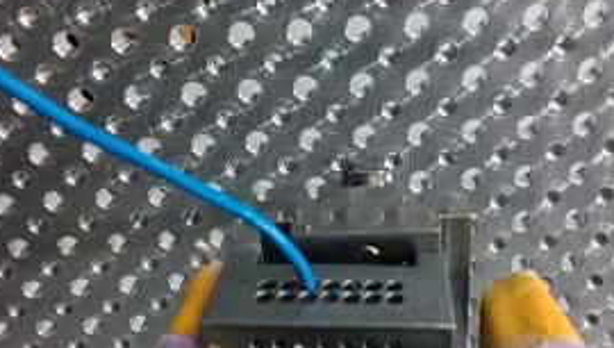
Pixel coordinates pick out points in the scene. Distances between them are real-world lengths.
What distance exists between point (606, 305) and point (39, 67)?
0.24 metres

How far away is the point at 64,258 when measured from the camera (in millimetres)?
283

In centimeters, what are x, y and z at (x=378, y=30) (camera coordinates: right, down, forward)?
(2.4, -4.9, 23.3)

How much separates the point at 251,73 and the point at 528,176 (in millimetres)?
110

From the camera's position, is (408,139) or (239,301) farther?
(408,139)

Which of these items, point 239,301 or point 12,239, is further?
point 12,239

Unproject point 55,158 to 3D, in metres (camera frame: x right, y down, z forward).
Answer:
(-0.093, -0.006, 0.263)

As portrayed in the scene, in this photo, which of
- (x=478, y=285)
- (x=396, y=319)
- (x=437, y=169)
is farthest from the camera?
(x=478, y=285)

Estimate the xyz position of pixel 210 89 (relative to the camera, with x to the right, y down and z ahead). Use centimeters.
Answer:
(-3.4, -3.0, 24.7)

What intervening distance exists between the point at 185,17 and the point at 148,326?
0.440 ft

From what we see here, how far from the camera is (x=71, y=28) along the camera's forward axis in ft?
0.79

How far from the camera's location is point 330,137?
252mm

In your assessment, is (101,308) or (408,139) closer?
(408,139)

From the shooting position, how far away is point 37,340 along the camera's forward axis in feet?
0.99

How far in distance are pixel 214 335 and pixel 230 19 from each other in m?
0.14

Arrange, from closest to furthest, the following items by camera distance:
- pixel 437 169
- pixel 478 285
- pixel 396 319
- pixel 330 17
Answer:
pixel 396 319 → pixel 330 17 → pixel 437 169 → pixel 478 285

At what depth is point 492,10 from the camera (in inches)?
8.95

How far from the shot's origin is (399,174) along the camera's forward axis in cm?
25.6

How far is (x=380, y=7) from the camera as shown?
23.0cm

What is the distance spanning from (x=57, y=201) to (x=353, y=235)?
172mm

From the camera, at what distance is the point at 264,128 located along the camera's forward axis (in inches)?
9.93

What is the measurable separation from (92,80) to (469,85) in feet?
0.44

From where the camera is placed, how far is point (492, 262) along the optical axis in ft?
0.89
